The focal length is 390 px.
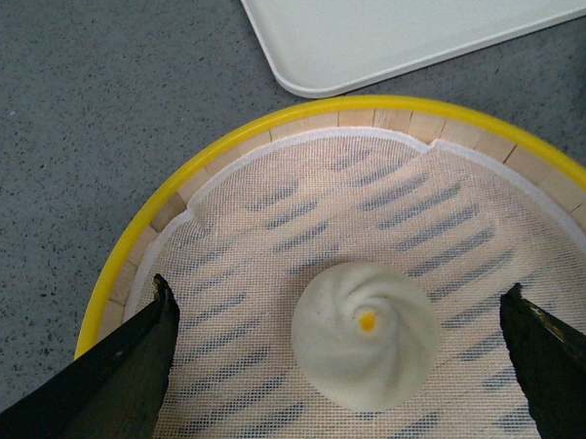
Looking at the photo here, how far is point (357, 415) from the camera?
0.153 meters

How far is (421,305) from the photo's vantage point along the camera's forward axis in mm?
144

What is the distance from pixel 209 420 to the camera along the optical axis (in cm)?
15.7

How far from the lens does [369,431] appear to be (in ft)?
0.494

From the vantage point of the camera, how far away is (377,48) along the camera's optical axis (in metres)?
0.276

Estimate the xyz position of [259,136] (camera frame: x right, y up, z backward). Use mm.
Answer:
(-15, 39, -183)

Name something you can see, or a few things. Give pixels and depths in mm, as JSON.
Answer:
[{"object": "bun", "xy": [366, 334], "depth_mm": 134}]

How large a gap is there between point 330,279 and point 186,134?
160 mm

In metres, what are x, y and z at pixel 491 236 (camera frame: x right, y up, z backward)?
(0.096, -0.008, -0.184)

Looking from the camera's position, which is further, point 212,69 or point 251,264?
point 212,69

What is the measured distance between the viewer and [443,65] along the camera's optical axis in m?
0.263

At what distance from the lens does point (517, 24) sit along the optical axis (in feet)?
0.898

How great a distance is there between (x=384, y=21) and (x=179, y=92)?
0.160m

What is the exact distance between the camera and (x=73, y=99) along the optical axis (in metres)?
0.289

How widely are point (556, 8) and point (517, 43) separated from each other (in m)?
0.048

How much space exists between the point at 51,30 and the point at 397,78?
28.9cm

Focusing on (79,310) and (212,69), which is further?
(212,69)

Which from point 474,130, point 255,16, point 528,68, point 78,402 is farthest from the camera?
point 255,16
